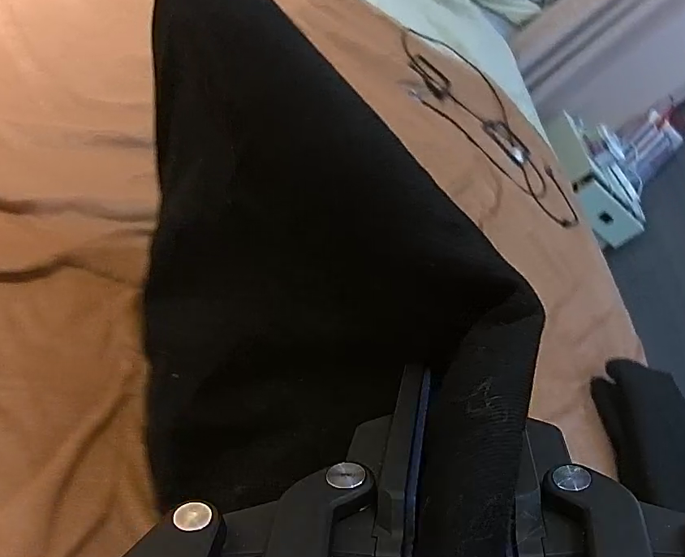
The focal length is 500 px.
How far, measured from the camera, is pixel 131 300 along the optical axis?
32.2 cm

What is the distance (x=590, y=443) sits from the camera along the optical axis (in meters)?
0.56

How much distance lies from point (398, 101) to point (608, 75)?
1219mm

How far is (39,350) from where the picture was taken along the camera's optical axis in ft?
0.86

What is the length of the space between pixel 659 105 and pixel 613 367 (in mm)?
1443

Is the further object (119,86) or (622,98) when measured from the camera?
(622,98)

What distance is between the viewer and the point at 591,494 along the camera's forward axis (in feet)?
0.21

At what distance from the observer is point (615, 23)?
1.31m

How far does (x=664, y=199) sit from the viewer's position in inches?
62.33

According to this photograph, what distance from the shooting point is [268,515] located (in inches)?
2.91

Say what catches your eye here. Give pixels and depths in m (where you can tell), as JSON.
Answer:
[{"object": "black cable", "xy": [506, 141]}, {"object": "pants", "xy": [287, 214]}, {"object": "white low shelf", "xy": [604, 190], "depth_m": 1.487}]

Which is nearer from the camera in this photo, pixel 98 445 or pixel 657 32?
pixel 98 445

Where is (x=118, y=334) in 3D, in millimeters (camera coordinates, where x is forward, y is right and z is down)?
(303, -148, 37)

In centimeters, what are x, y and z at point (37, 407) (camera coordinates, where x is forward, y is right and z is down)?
(24.7, -18.2, 7.4)

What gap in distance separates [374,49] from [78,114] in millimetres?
508

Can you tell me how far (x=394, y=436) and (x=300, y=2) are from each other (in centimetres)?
70.8

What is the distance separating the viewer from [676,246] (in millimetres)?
1494

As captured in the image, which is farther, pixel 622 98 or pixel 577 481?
pixel 622 98
